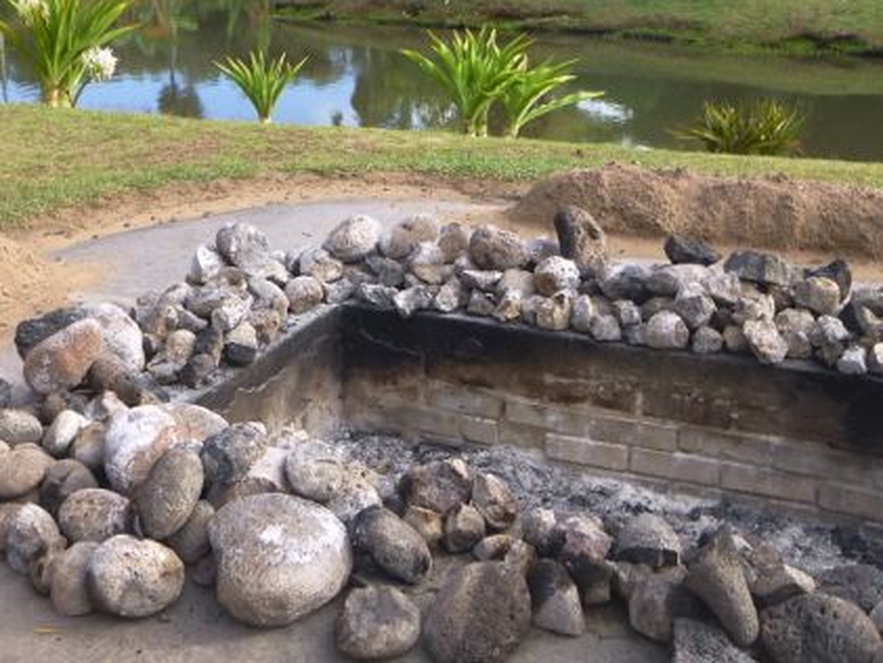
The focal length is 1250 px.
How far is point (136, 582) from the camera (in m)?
2.760
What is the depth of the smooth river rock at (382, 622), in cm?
261.1
